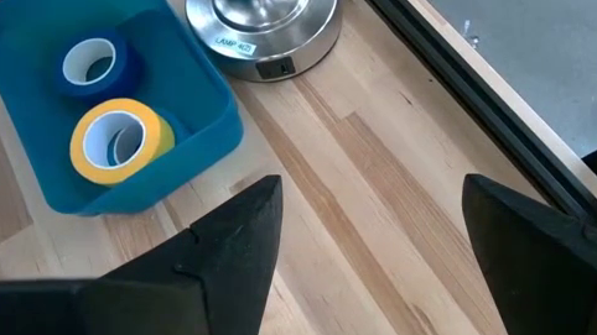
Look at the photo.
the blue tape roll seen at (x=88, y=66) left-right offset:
22.9 centimeters to the left
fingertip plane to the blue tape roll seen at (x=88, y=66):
24.3 centimeters
